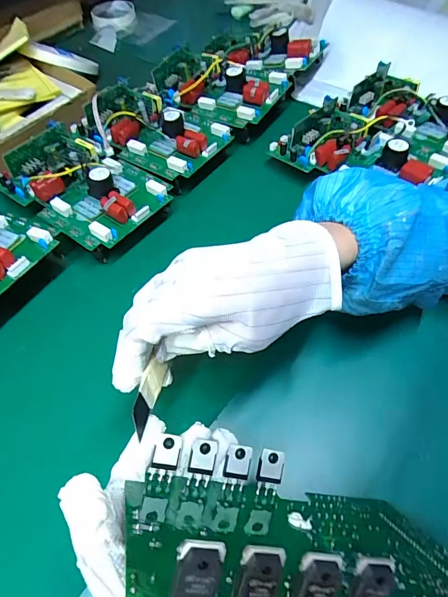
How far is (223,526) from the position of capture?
23.3 centimetres

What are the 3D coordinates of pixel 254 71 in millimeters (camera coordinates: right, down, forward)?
(41, -311, 550)

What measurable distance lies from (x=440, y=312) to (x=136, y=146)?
36.3 cm

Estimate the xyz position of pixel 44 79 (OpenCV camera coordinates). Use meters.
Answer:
(-0.242, -0.294, 0.530)

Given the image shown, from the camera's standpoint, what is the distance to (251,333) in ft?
0.747

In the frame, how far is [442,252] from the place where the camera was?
290 mm

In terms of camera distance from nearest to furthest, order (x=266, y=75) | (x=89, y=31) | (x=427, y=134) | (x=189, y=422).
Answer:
(x=189, y=422)
(x=427, y=134)
(x=266, y=75)
(x=89, y=31)

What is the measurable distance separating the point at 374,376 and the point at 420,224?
129 mm

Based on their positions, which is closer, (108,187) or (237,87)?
(108,187)

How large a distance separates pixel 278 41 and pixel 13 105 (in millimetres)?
368

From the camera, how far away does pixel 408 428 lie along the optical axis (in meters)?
0.316

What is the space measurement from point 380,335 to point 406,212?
0.391 feet

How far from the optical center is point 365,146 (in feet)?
1.507

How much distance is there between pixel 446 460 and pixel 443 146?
346 millimetres

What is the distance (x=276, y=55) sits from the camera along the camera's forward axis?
56.6cm

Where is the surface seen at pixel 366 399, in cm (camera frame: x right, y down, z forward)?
(11.9, 8.5, 32.7)

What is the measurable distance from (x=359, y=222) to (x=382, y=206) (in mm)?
20

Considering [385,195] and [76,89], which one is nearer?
[385,195]

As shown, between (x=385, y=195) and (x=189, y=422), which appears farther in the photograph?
(x=189, y=422)

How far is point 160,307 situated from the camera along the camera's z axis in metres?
0.216

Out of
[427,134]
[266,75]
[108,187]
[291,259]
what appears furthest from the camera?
[266,75]

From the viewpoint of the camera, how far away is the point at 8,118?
1.697 feet

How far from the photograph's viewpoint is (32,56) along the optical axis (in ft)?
1.818
